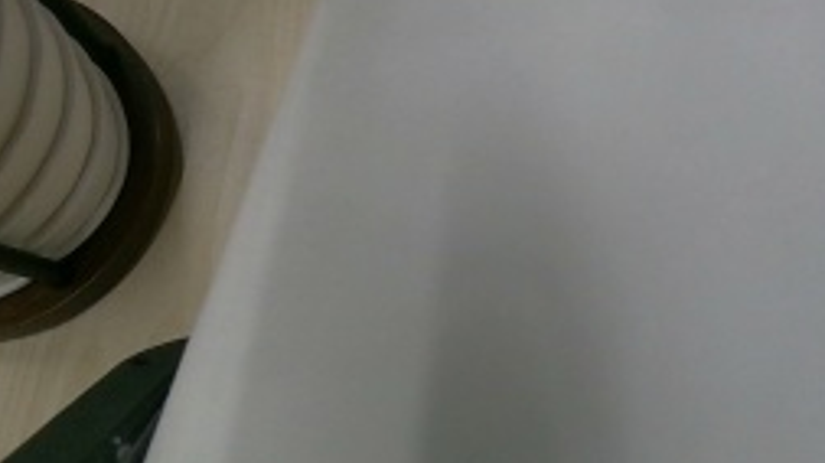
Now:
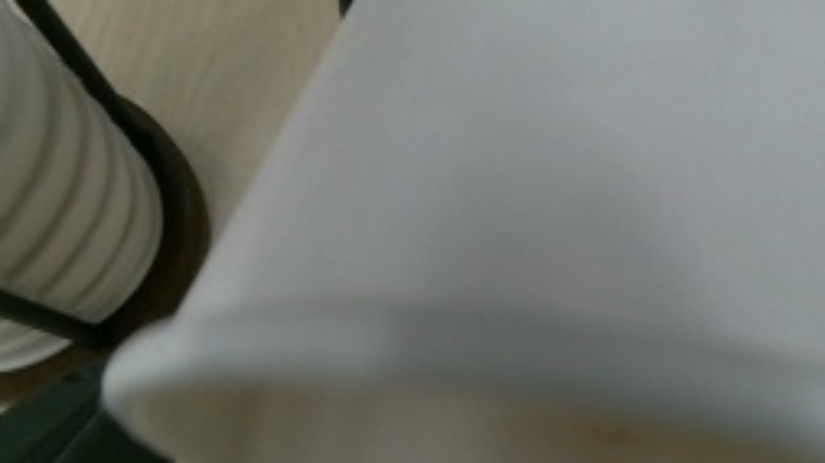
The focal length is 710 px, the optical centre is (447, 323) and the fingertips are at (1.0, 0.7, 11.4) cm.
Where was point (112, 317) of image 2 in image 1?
[76, 253]
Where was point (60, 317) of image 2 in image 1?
[15, 254]
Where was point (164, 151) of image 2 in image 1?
[131, 69]
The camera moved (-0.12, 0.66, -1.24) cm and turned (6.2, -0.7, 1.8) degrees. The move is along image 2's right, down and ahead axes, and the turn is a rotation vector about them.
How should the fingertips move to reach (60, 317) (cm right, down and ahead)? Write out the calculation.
In image 1: (15, 254)
Lens distortion: small
With the camera's turn undone = (15, 254) rotated by (-6.2, 0.7, -1.8) degrees = (28, 345)
Shift in x = 28 - 60 = -32 px
Pixels from centre = 28 - 447 = -419 px
Depth = (focal length * move right - pixels from centre * move ahead) / shift = (710 * (-0.12) - (-419) * (-1.24)) / (-32) = (-85.2 - 519.56) / (-32) = -604.76 / (-32) = 18.9 cm
Right of the camera = (x - centre x) * depth / focal length = (60 - 447) * 18.9 / 710 = -10.3 cm
Down from the camera = (y - centre y) * depth / focal length = (317 - 323) * 18.9 / 710 = -0.2 cm
Offset = (right, down, depth) - fingertips = (-10.3, -0.2, 18.9) - (1.0, 0.7, 11.4) = (-11.3, -0.9, 7.5) cm
Between the fingers? no
